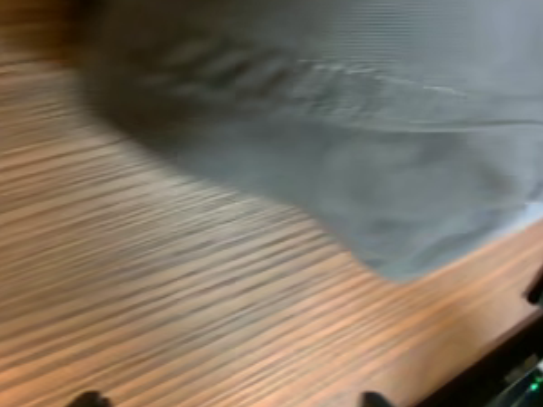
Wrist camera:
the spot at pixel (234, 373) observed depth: 8.4 inches
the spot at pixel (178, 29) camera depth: 3.5 inches
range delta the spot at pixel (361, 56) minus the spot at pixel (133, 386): -3.2 inches
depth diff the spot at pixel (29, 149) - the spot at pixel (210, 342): -3.2 inches
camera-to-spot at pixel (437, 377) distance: 15.9 inches
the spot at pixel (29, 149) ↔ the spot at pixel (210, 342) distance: 4.0 inches
